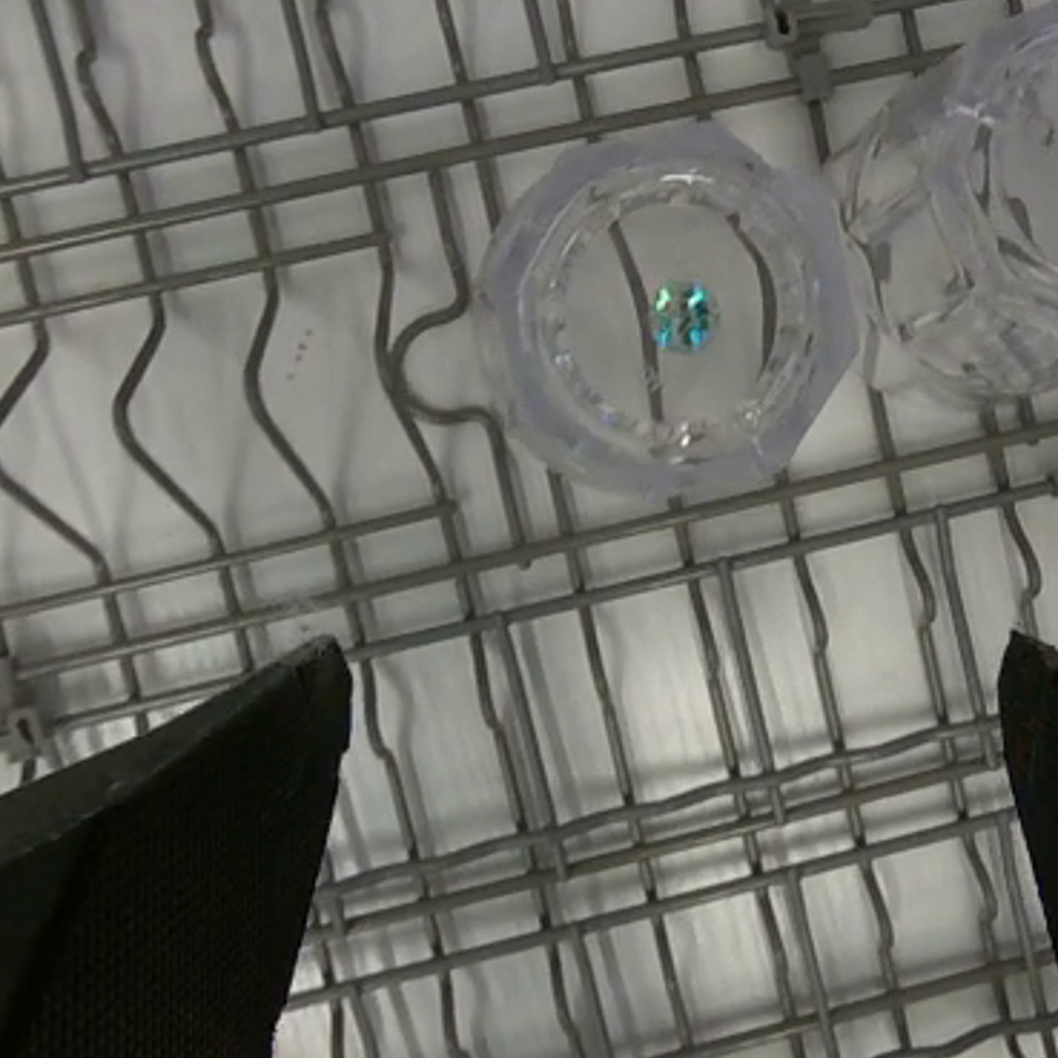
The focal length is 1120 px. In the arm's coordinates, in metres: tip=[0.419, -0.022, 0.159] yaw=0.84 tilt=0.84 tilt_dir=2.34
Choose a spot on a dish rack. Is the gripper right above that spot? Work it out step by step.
Dish rack: pixel (161, 113)
Going straight down, the gripper lands at: (632, 577)
Offset right in the image ≈ -0.116 m
Offset up in the image ≈ 0.118 m
Image right, in the arm's axes = (cos(yaw), sin(yaw)) = (cos(0.84), sin(0.84)) = (0.667, 0.745)
Image up, in the arm's axes = (-sin(yaw), cos(yaw)) = (-0.745, 0.667)
Move = offset right * image right + offset up * image up = -0.116 * (0.667, 0.745) + 0.118 * (-0.745, 0.667) = (-0.165, -0.008) m
New position = tip + move = (0.419, -0.022) + (-0.165, -0.008) = (0.254, -0.030) m
Length of the move = sqrt((-0.165)^2 + (-0.008)^2) = 0.165 m
Lined up (within 0.02 m)? 0.165 >= 0.02, so no
